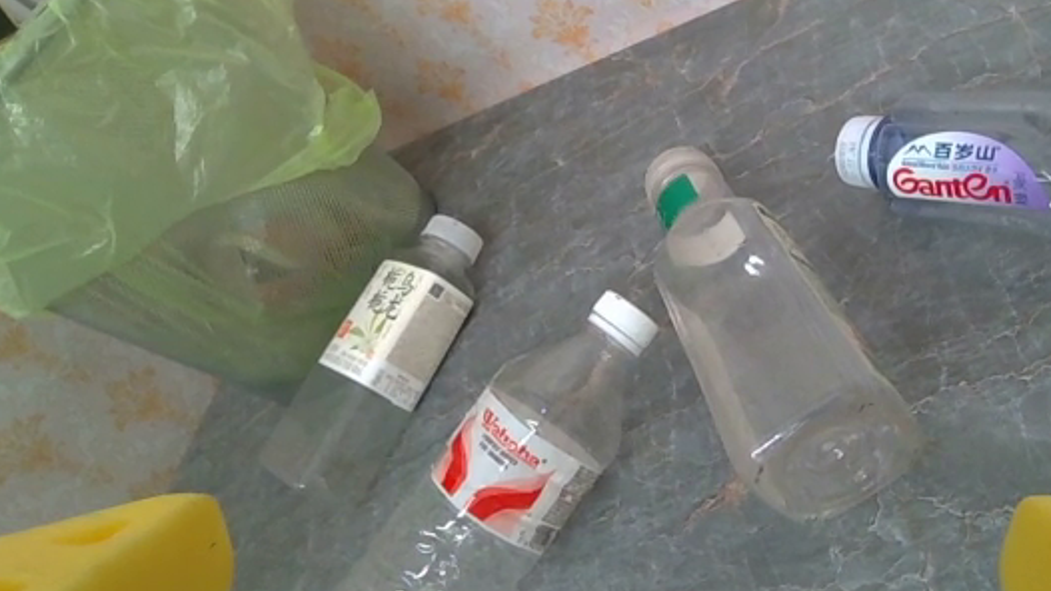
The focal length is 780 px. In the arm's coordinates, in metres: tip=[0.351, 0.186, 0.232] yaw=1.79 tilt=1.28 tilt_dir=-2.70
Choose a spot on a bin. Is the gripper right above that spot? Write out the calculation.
Bin: at (166, 108)
Where the gripper would land: below the picture
Error right in the picture ≈ -0.308 m
Error up in the picture ≈ 0.318 m
Picture right, in the arm's axes = (cos(yaw), sin(yaw)) = (cos(1.79), sin(1.79)) = (-0.217, 0.976)
Picture up, in the arm's axes = (-sin(yaw), cos(yaw)) = (-0.976, -0.217)
Move = error right × picture right + error up × picture up = -0.308 × (-0.217, 0.976) + 0.318 × (-0.976, -0.217) = (-0.244, -0.370) m
New position = tip + move = (0.351, 0.186) + (-0.244, -0.370) = (0.107, -0.184) m
Length of the move = √((-0.244)² + (-0.370)²) = 0.443 m
Lined up (within 0.02 m)? 0.443 ≥ 0.02, so no
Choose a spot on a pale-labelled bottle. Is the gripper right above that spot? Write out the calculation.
Pale-labelled bottle: at (374, 344)
Where the gripper would land: below the picture
Error right in the picture ≈ -0.297 m
Error up in the picture ≈ 0.244 m
Picture right, in the arm's axes = (cos(yaw), sin(yaw)) = (cos(1.79), sin(1.79)) = (-0.217, 0.976)
Picture up, in the arm's axes = (-sin(yaw), cos(yaw)) = (-0.976, -0.217)
Move = error right × picture right + error up × picture up = -0.297 × (-0.217, 0.976) + 0.244 × (-0.976, -0.217) = (-0.174, -0.343) m
New position = tip + move = (0.351, 0.186) + (-0.174, -0.343) = (0.177, -0.157) m
Length of the move = √((-0.174)² + (-0.343)²) = 0.385 m
Lined up (within 0.02 m)? 0.385 ≥ 0.02, so no
